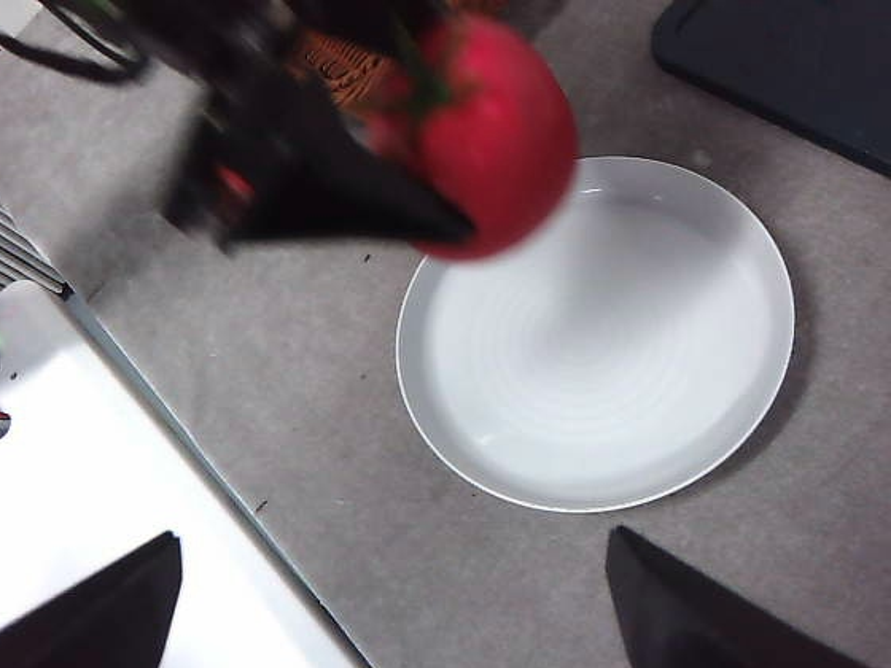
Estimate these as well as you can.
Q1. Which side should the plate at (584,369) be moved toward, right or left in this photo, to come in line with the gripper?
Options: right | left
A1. left

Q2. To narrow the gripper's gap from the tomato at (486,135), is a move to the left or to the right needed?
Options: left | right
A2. right

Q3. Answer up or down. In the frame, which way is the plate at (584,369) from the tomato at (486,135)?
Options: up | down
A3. down

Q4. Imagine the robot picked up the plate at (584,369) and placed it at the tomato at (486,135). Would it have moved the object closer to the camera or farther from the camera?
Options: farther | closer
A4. closer

